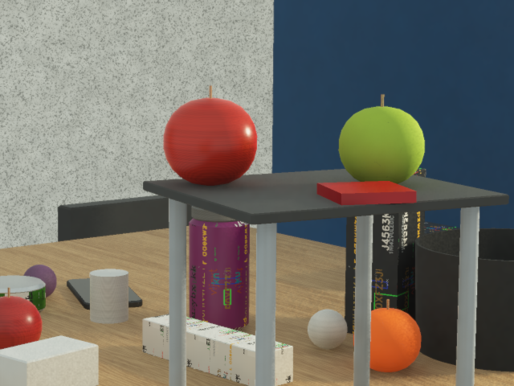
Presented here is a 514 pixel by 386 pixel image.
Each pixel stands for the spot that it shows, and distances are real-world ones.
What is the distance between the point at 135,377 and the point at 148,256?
63.6cm

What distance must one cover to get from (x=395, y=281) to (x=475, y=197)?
45.5 centimetres

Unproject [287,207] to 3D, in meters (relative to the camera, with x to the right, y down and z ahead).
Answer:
(0.023, 0.010, 1.020)

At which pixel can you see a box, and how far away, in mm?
(217, 350), 1379 mm

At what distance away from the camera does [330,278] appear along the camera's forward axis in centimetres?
186.3

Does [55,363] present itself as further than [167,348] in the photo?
No

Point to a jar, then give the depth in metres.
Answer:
(218, 269), 1.543 metres

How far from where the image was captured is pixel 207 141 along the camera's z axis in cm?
109.1

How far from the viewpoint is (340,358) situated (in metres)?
1.456

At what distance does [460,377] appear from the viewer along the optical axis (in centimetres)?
111.5

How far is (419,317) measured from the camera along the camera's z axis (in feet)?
4.856

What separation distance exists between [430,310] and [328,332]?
0.363ft

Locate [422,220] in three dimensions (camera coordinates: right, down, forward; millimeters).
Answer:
(187, 31, 1569)

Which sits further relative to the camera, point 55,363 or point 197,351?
point 197,351

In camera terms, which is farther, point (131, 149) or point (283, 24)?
point (131, 149)

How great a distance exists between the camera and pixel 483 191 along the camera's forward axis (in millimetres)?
1108

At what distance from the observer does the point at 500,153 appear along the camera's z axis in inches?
78.18

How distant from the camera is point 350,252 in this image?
5.082 ft

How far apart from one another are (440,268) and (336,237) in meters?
0.847
